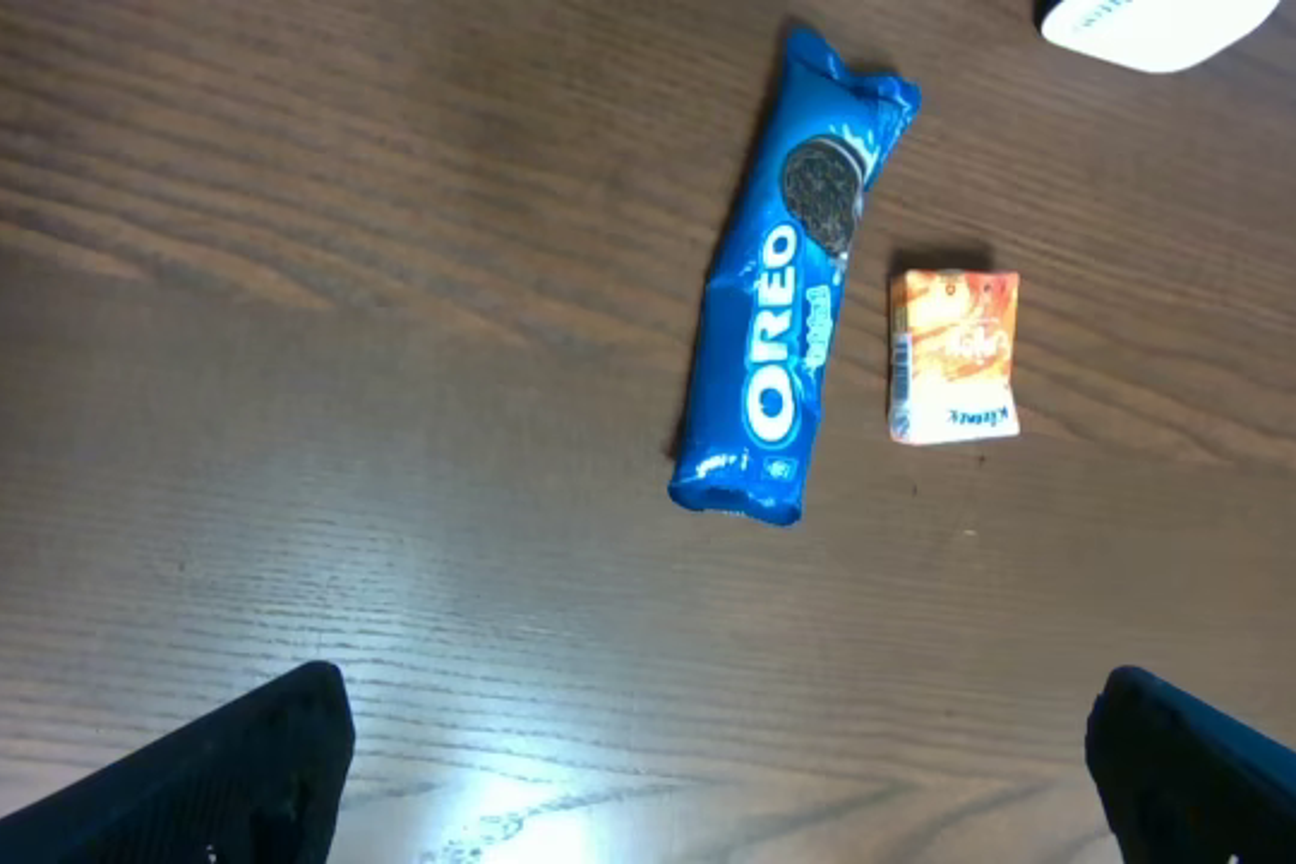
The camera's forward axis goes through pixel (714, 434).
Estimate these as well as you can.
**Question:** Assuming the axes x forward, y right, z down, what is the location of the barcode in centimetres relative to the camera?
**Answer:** [33.8, 7.8, -4.1]

